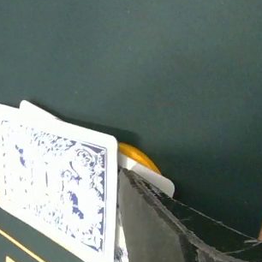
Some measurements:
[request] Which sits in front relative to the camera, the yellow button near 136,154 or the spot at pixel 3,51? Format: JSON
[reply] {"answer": "yellow button near 136,154"}
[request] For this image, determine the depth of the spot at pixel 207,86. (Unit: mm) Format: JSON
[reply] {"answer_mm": 135}
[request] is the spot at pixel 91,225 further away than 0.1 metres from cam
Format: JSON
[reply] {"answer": true}
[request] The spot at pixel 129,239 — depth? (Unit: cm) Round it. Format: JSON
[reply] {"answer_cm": 13}
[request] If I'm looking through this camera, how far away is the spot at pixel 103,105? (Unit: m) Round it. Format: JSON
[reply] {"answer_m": 0.16}
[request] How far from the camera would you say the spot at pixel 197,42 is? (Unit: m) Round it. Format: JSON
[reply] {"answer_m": 0.13}
